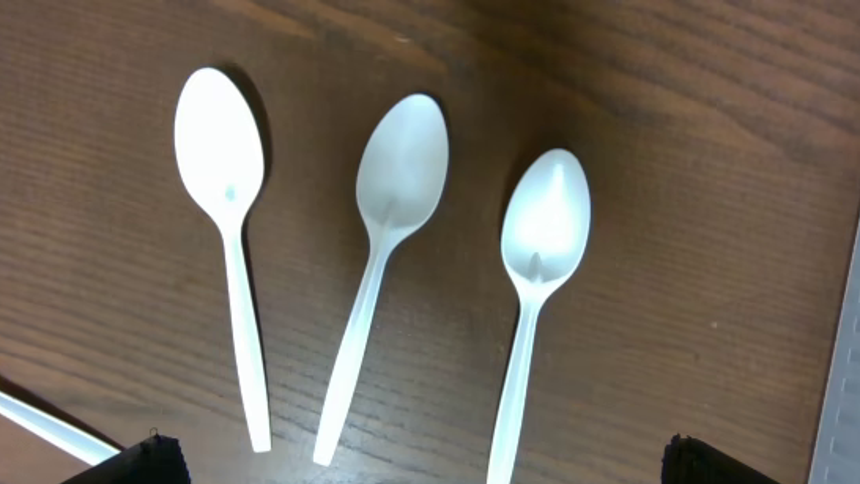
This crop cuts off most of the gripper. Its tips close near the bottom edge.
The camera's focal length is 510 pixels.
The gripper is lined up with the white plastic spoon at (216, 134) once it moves 9 centimetres to the left and 3 centimetres up.
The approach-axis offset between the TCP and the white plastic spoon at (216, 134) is 16 centimetres.
